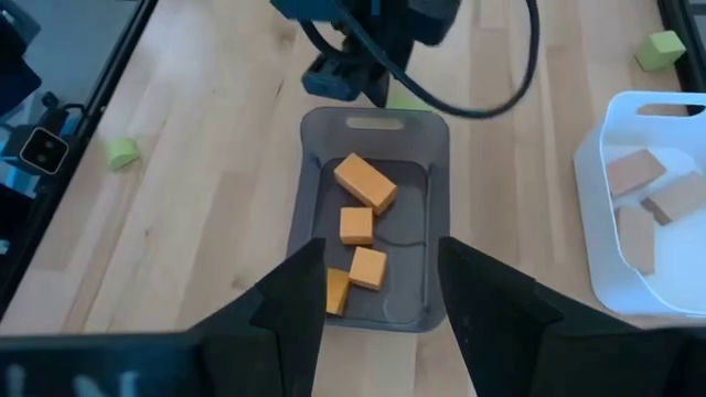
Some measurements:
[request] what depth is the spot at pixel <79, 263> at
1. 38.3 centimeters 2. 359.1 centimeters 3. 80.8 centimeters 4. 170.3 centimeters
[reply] 1
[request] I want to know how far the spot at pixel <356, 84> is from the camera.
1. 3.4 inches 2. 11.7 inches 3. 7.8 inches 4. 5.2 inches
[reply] 2
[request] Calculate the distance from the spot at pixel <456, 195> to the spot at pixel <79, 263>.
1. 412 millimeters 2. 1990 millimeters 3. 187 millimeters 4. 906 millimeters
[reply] 1
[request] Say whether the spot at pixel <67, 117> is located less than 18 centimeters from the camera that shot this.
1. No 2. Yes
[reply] 1
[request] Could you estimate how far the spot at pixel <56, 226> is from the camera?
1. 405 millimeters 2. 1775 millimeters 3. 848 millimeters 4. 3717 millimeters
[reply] 1
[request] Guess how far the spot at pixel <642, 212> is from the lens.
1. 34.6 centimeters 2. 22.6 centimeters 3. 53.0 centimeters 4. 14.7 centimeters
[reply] 1
